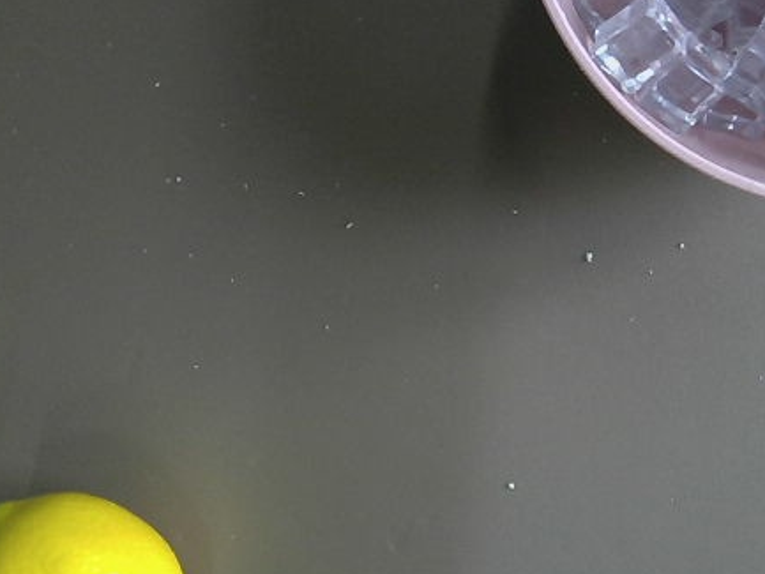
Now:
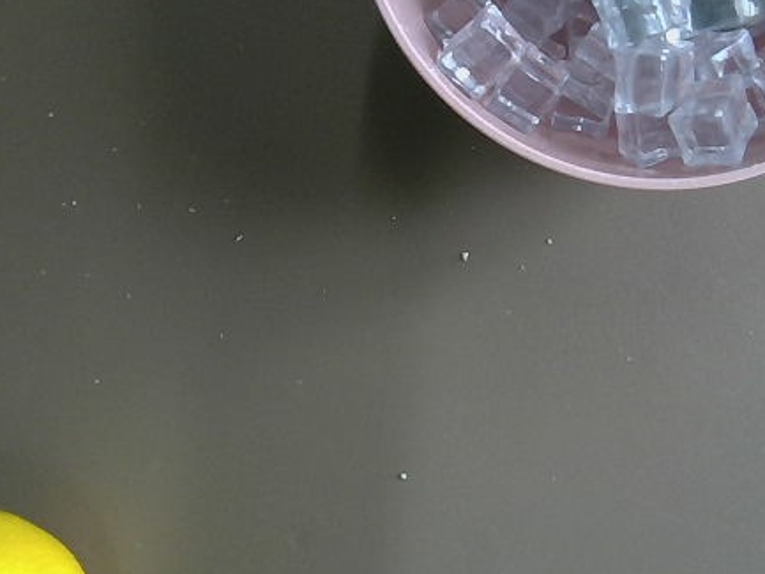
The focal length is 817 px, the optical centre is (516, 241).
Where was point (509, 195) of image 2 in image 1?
[641, 193]
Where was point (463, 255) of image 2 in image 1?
[587, 255]
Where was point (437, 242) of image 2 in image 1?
[559, 240]
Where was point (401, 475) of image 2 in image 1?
[509, 485]
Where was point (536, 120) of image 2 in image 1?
[688, 118]
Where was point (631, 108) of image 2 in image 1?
out of view
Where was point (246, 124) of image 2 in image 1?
[361, 103]
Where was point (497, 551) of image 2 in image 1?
[606, 571]
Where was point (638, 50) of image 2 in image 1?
out of view
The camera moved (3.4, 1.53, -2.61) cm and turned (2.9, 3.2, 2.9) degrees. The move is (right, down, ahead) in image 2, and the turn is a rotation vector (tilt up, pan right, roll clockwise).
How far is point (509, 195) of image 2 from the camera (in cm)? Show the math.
Same point in image 1: (641, 193)
Lens distortion: small
Without the rotation = (641, 193) rotated by (-2.9, -3.2, -2.9) degrees = (593, 230)
Shift in x = 593 − 509 = 84 px
Pixels from centre = 593 − 516 = 77 px
Depth = (focal length × move right − pixels from centre × move ahead) ÷ shift = (817 × 3.4 − 77 × (-2.61)) ÷ 84 = (2777.8 − (-200.97)) ÷ 84 = 2978.77 ÷ 84 = 35.5 cm
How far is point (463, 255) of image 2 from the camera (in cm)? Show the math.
Same point in image 1: (587, 255)
Lens distortion: small
Without the rotation = (587, 255) rotated by (-2.9, -3.2, -2.9) degrees = (543, 294)
Shift in x = 543 − 463 = 80 px
Pixels from centre = 543 − 516 = 27 px
Depth = (focal length × move right − pixels from centre × move ahead) ÷ shift = (817 × 3.4 − 27 × (-2.61)) ÷ 80 = (2777.8 − (-70.47)) ÷ 80 = 2848.27 ÷ 80 = 35.6 cm
